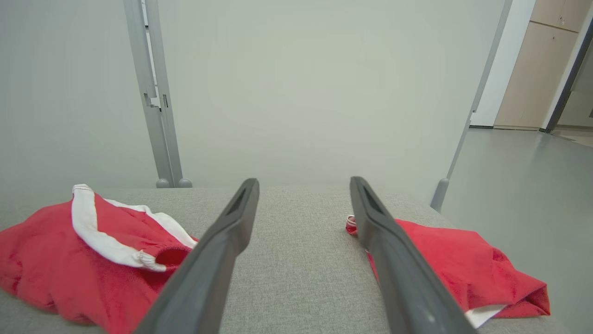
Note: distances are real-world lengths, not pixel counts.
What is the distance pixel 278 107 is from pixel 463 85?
0.612 metres

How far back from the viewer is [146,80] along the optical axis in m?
0.611

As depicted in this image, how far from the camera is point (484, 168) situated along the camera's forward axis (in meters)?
2.262

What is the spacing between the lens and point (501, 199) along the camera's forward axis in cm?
175.9

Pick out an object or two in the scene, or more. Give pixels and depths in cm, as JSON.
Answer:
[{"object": "red garment", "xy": [59, 260], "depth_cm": 21.4}]

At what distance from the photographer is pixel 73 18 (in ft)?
1.732

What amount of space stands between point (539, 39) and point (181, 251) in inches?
172.13

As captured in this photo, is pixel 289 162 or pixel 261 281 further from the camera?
pixel 289 162

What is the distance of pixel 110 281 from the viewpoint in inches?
7.82

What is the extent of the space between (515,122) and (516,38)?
3.792 ft

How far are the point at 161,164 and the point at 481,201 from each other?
2130 millimetres

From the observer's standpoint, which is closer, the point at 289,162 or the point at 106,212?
the point at 106,212

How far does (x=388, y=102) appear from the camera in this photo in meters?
0.728

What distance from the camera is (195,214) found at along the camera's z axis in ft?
1.174

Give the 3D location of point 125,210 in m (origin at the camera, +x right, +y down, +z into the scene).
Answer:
(-0.237, 0.061, 0.312)

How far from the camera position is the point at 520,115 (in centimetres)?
312.1

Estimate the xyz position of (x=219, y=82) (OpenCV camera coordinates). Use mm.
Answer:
(-213, -237, 639)

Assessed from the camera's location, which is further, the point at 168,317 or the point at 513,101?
the point at 513,101
